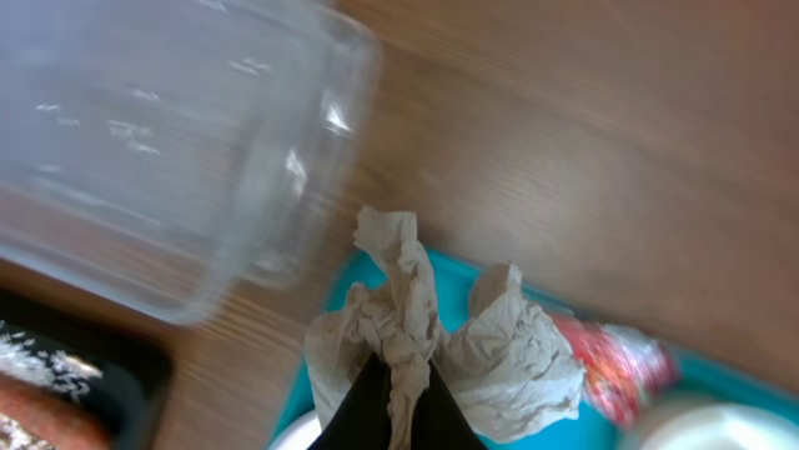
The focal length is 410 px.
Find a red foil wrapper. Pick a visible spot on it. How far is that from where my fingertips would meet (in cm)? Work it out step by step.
Where the fingertips would meet: at (397, 370), depth ≈ 9.5 cm
Red foil wrapper: at (631, 366), depth ≈ 27.0 cm
Forward = object depth - fingertip depth = 27.0 - 9.5 = 17.5 cm
Right of the fingertips ≈ 15.5 cm
Down from the fingertips ≈ 6.1 cm
Total distance = sqrt(forward^2 + right^2 + down^2) = sqrt(17.5^2 + 15.5^2 + 6.1^2) = 24.2 cm
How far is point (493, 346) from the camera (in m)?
0.109
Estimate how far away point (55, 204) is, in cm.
30.3
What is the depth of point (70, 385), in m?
0.313
